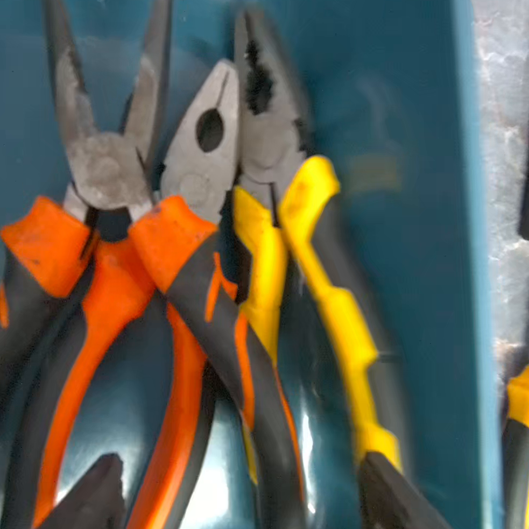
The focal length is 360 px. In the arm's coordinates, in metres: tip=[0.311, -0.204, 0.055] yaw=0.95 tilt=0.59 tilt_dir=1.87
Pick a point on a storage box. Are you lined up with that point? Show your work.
Storage box: pixel (465, 230)
Spot straight below the gripper: (214, 443)
Offset right in the image ≈ 0.040 m
Offset up in the image ≈ 0.058 m
Image right, in the arm's axes = (cos(yaw), sin(yaw)) = (cos(0.95), sin(0.95)) = (0.582, 0.813)
Image up, in the arm's axes = (-sin(yaw), cos(yaw)) = (-0.813, 0.582)
Move = offset right × image right + offset up × image up = 0.040 × (0.582, 0.813) + 0.058 × (-0.813, 0.582) = (-0.024, 0.066) m
Goal = tip + move = (0.311, -0.204) + (-0.024, 0.066) = (0.287, -0.138) m
Distance to move = √((-0.024)² + 0.066²) = 0.070 m
Lined up (within 0.02 m)? 0.070 ≥ 0.02, so no
